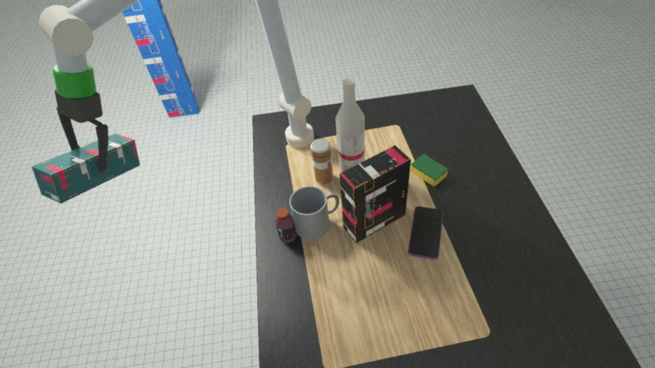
point column 387, row 216 observed depth = 1.11 m
point column 252, row 240 observed depth = 2.24 m
point column 177, row 304 observed depth = 2.03 m
the sponge at column 428, row 169 observed depth = 1.22 m
the box at column 83, row 169 observed depth = 0.90 m
point column 277, row 179 observed depth = 1.27 m
